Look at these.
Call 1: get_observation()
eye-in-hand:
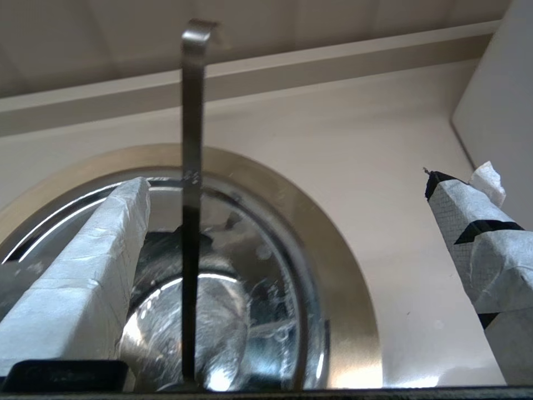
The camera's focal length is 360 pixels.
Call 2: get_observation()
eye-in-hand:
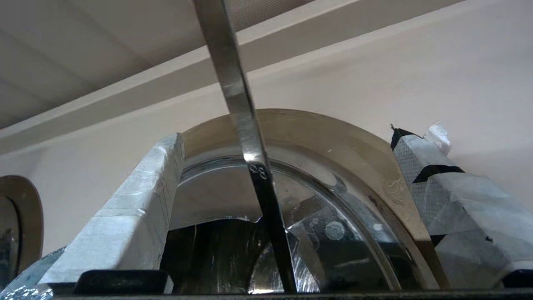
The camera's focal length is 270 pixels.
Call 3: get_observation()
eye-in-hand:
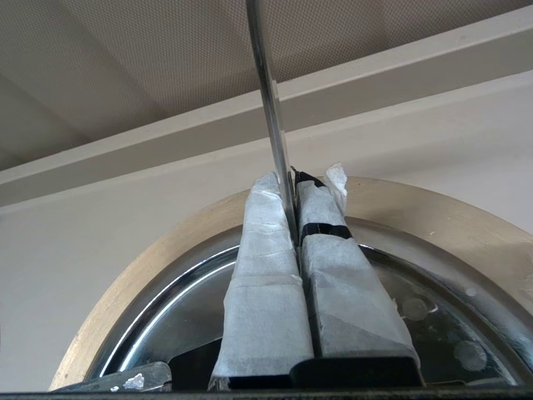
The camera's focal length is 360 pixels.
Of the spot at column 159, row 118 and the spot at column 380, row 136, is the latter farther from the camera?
No.
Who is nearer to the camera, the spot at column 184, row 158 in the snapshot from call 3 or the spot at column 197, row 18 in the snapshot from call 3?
Looks like the spot at column 197, row 18 in the snapshot from call 3.
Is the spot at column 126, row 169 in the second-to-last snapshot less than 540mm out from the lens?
Yes.
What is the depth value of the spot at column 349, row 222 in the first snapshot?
Somewhere near 260mm.
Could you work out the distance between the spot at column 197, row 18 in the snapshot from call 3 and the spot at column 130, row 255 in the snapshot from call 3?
My estimate is 155mm.
